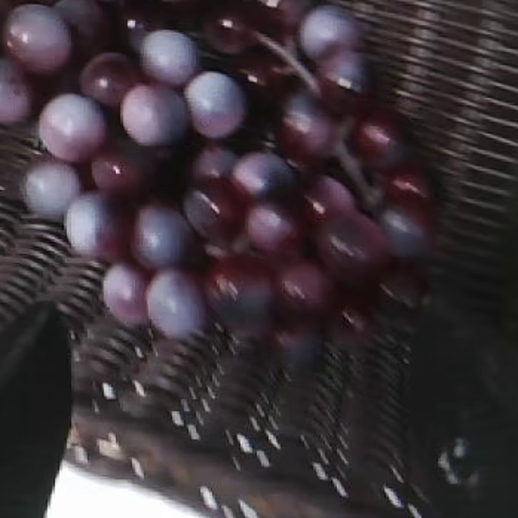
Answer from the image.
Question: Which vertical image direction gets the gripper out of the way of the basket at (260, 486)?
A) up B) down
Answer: A

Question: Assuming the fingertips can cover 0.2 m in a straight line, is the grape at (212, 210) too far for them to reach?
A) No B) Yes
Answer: A

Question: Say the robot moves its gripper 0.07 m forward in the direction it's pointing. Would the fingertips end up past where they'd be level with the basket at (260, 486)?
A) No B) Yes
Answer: B

